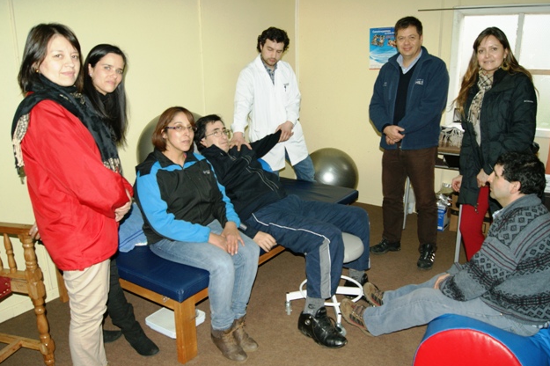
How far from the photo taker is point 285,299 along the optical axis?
9.37 ft

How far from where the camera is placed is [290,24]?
4.78 meters

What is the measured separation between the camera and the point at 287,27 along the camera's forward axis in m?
4.73

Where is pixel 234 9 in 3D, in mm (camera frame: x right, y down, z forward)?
(-359, -1543, 4042)

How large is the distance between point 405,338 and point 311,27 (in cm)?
342

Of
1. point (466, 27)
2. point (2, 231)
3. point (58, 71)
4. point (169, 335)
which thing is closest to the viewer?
point (58, 71)

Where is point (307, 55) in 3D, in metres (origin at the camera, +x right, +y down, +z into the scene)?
(0.35, -1.36, 4.88)

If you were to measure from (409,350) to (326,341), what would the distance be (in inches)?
17.2

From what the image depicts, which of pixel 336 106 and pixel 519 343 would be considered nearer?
pixel 519 343

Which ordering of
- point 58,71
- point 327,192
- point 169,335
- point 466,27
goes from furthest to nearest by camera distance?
point 466,27, point 327,192, point 169,335, point 58,71

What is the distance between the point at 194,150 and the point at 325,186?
4.00 ft

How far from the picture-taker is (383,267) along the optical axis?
3261 millimetres

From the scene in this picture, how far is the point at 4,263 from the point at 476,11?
13.2ft

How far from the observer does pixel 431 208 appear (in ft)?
10.6

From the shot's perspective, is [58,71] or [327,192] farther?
[327,192]

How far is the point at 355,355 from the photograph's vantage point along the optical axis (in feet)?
7.57

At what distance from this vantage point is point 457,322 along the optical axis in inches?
73.6

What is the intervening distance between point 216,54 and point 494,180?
8.84 feet

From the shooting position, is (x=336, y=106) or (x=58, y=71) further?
(x=336, y=106)

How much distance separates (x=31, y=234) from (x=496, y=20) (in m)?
3.99

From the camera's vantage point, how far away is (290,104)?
349 cm

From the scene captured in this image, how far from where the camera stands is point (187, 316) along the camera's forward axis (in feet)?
7.20

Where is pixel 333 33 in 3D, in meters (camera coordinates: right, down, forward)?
(0.59, -1.52, 4.64)
